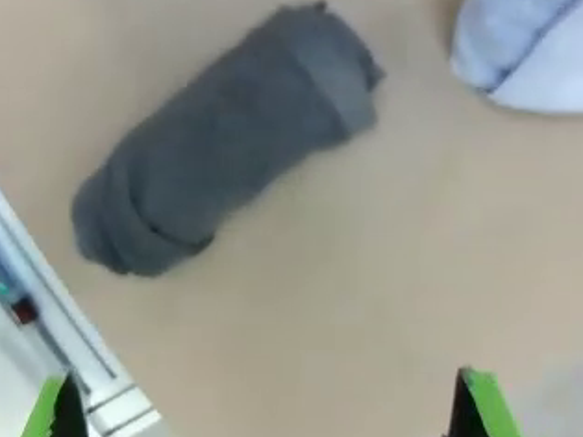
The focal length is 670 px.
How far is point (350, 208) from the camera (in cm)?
45.6
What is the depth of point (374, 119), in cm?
39.6
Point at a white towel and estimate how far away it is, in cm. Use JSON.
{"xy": [565, 32], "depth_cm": 32.4}
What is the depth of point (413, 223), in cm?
45.9
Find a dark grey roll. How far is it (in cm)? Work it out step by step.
Position in the image: (285, 97)
Edges: (80, 248), (360, 41)
Size in the image = √((360 - 80)² + (248 - 41)²) = 348 px
Physical size ≈ 20.8 cm
Depth = focal length · physical size / size in the image = 670 · 20.8 / 348 = 40.0 cm
